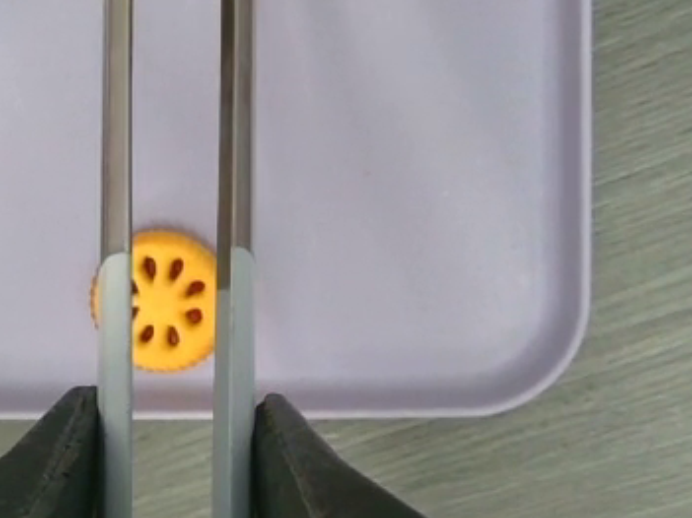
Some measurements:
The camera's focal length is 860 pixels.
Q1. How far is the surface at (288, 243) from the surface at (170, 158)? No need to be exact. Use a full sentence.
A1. The surface at (288, 243) and the surface at (170, 158) are 46 mm apart.

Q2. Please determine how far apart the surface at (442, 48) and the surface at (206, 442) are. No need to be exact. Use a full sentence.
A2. The direct distance between the surface at (442, 48) and the surface at (206, 442) works out to 145 mm.

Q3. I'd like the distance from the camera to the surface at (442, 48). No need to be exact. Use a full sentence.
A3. From where the picture was taken, the surface at (442, 48) is about 265 mm away.

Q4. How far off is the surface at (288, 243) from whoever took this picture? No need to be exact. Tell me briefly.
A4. The camera depth at the surface at (288, 243) is 271 mm.

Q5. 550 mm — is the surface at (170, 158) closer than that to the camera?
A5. yes

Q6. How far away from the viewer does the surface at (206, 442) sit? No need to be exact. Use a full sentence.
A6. The z-distance from the camera to the surface at (206, 442) is 281 mm.

